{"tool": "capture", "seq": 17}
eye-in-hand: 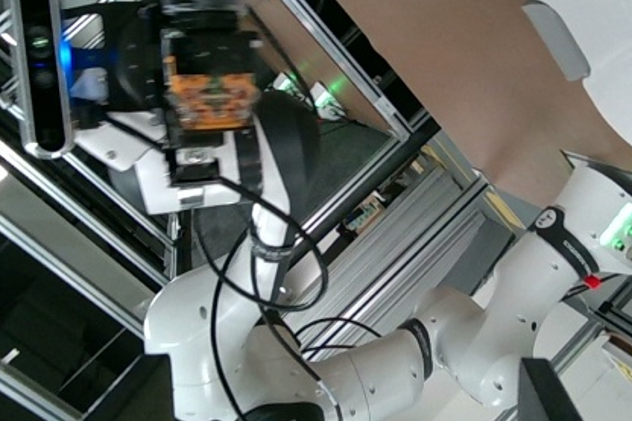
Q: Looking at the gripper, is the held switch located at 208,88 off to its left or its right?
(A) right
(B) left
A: (B)
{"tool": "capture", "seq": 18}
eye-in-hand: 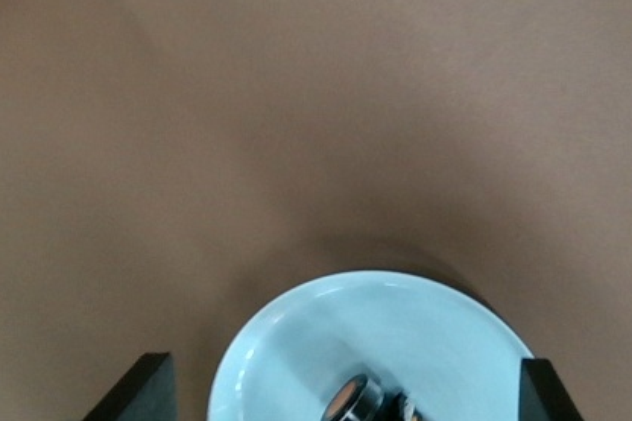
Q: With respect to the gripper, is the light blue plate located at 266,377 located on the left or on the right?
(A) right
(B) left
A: (B)
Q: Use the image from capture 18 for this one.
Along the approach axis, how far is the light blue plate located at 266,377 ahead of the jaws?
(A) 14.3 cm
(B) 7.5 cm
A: (A)
